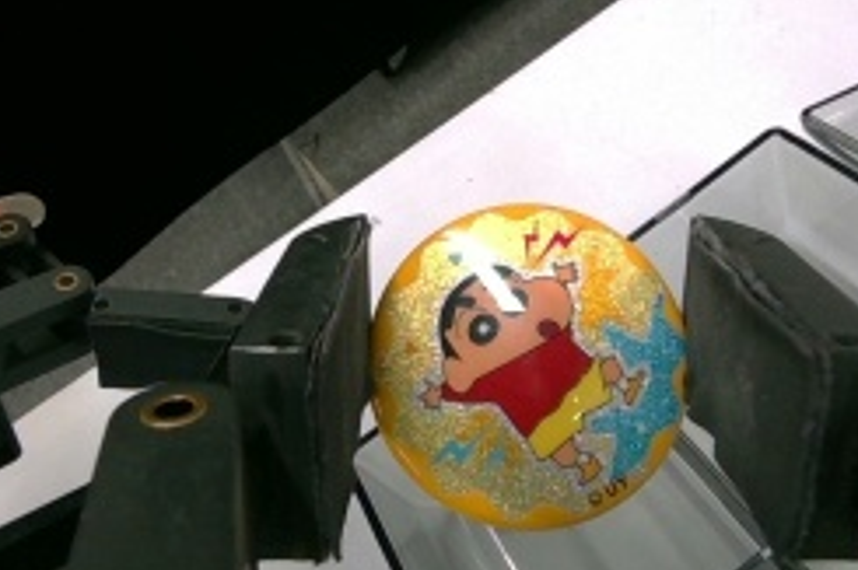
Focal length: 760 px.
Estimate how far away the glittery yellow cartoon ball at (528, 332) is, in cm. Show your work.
Real span ≈ 3.8 cm
Edges: (528, 204), (528, 526)
Span in the image = 526 - 204 = 322 px
Depth = focal length × real span / span in the image = 760 × 3.8 / 322 = 9.0 cm
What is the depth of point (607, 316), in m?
0.091
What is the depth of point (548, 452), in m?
0.086
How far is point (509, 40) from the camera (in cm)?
132.2
